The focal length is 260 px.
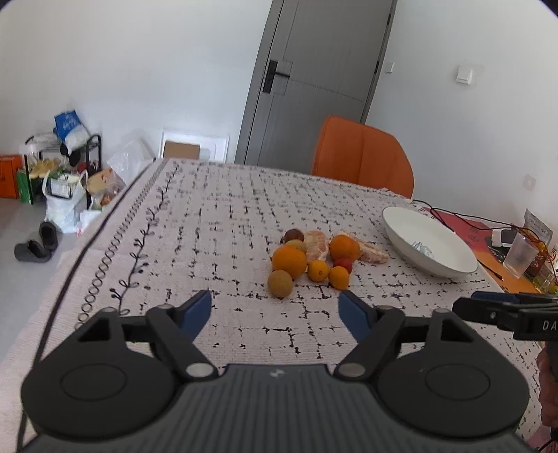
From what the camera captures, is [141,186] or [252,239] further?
[141,186]

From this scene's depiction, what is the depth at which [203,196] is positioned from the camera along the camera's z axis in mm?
410

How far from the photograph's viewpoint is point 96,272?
0.697 ft

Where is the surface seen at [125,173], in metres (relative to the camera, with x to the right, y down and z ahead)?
(-0.959, -0.374, 1.418)

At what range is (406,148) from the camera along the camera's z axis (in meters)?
1.359

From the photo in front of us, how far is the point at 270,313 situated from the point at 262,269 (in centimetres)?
6.4

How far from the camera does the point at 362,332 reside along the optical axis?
10.5 cm

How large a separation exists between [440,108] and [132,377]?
153.9cm

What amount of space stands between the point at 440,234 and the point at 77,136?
1948mm

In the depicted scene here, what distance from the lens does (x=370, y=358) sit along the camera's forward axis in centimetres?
6.4

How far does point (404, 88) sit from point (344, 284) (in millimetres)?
1624

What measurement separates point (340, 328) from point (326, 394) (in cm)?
20.2

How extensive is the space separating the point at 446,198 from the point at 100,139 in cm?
218.7

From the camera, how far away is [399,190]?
95.3 centimetres

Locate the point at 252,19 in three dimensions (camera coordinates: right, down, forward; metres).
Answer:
(-0.159, -1.384, 1.259)

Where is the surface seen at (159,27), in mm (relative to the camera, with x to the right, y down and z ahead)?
(-760, -1334, 1152)

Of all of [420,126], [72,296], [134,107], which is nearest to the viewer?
[72,296]

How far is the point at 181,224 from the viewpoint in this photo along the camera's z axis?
12.56 inches

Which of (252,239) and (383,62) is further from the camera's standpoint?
(383,62)

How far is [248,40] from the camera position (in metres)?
1.339

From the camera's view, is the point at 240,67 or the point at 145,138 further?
the point at 145,138

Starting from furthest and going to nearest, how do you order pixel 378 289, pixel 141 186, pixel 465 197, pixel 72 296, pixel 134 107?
pixel 134 107
pixel 465 197
pixel 141 186
pixel 378 289
pixel 72 296

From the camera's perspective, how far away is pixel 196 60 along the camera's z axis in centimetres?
135.1
